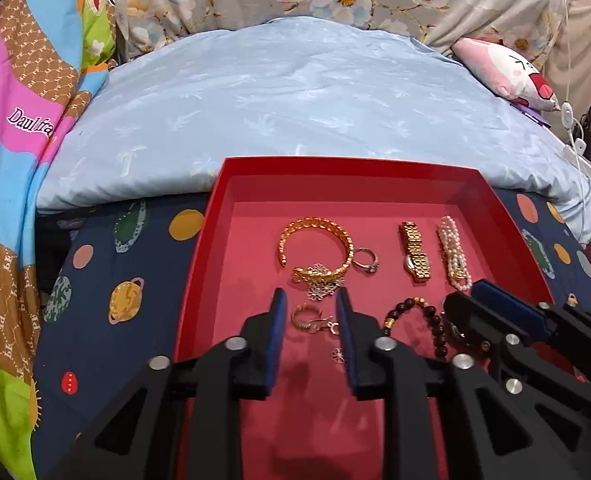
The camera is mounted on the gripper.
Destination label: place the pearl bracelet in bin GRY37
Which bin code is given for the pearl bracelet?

GRY37

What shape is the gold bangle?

Round, like a ring

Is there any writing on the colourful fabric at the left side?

Yes, there is a word written on the fabric.

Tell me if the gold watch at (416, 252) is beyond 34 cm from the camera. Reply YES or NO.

NO.

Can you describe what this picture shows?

Black gripper fingers reach over a red tray holding bracelets, a watch and other jewellery, set on a bed with patterned bedding.

